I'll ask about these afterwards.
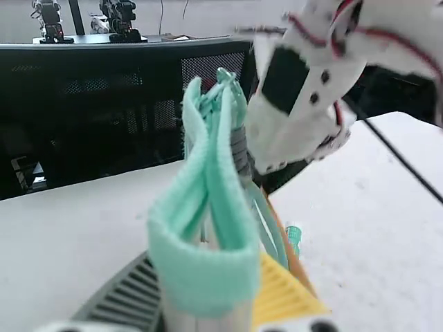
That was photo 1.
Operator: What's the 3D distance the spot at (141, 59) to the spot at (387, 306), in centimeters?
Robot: roughly 51.5 cm
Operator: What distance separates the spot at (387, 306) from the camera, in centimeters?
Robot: roughly 29.8 cm
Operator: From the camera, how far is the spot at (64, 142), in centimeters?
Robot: roughly 61.4 cm
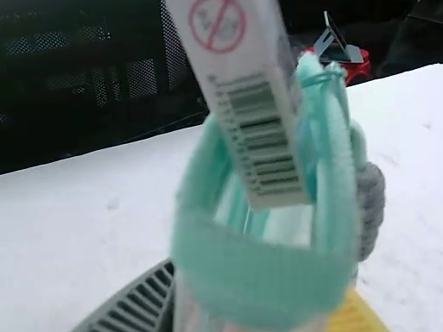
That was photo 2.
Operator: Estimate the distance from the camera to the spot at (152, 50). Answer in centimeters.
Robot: roughly 64.0 cm
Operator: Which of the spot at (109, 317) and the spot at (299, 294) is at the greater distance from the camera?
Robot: the spot at (109, 317)
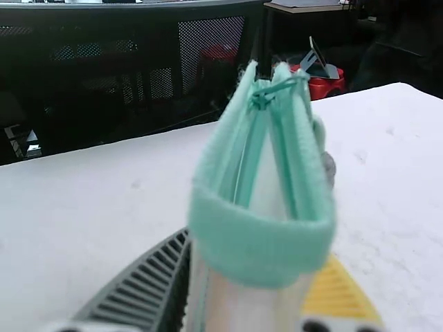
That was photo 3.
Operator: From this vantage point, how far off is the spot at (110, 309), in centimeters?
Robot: roughly 8.2 cm
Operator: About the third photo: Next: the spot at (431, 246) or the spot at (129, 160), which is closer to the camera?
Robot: the spot at (431, 246)
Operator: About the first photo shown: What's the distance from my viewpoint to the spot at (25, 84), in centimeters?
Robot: roughly 50.0 cm
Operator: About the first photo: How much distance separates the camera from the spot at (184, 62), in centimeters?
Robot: roughly 60.4 cm
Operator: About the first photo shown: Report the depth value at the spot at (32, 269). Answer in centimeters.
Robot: roughly 33.4 cm
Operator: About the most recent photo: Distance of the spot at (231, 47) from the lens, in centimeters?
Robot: roughly 66.8 cm
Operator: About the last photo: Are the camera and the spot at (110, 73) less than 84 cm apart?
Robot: yes
